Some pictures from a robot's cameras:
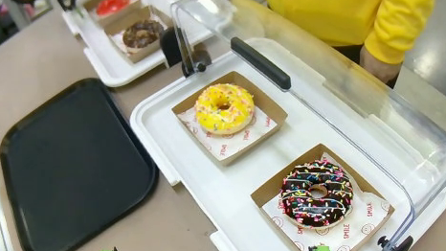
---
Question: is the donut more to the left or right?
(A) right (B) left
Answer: (A) right

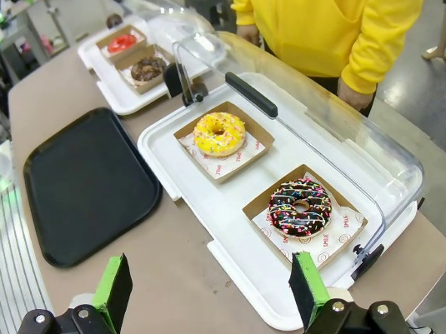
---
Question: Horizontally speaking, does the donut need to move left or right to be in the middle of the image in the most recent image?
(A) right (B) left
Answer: (B) left

